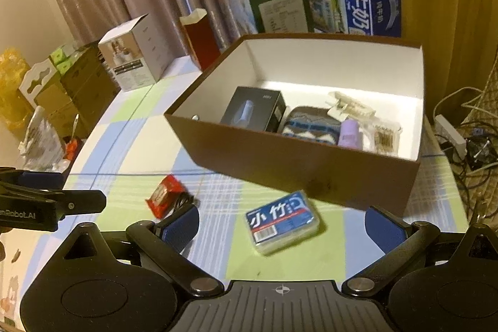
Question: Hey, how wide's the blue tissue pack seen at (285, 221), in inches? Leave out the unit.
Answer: 2.3

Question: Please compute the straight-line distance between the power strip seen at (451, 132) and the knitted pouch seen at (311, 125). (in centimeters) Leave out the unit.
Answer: 49.7

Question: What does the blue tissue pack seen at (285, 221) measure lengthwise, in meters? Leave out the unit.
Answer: 0.084

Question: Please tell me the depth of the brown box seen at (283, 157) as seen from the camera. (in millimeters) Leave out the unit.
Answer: 307

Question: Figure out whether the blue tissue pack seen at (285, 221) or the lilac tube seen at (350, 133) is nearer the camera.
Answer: blue tissue pack

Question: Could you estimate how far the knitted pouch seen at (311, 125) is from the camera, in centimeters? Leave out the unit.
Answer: 41.5

